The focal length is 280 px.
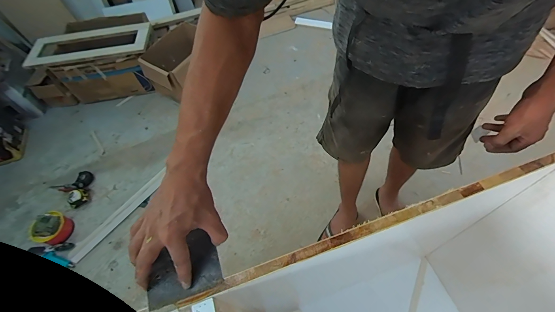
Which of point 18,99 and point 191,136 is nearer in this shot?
point 191,136

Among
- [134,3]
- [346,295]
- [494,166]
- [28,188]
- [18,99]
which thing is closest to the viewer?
[346,295]

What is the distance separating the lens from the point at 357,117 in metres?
0.635

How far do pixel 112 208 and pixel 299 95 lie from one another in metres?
1.083

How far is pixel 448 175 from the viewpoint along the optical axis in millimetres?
1203

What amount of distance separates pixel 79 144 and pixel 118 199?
0.450 meters

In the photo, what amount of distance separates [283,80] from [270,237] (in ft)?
3.034

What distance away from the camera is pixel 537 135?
47.4 cm

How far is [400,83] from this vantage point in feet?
1.678

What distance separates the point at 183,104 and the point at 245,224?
2.915 ft

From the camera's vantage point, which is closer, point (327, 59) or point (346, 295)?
point (346, 295)

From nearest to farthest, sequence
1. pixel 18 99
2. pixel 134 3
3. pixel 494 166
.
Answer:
pixel 494 166, pixel 18 99, pixel 134 3

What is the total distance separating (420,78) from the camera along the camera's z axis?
1.582 ft

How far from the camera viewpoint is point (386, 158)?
3.984ft

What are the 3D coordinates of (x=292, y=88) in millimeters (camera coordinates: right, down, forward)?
(85, -390, 1603)

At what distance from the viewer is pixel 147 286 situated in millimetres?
391

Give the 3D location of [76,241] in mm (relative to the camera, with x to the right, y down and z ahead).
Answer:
(-845, 362, 1173)

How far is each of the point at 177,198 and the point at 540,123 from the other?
0.581m

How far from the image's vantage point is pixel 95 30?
1483mm

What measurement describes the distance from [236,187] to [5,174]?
3.692ft

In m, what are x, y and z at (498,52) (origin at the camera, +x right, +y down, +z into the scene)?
(0.335, -0.158, 0.423)

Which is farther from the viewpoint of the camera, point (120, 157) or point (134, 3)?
point (134, 3)

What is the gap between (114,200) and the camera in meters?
1.256
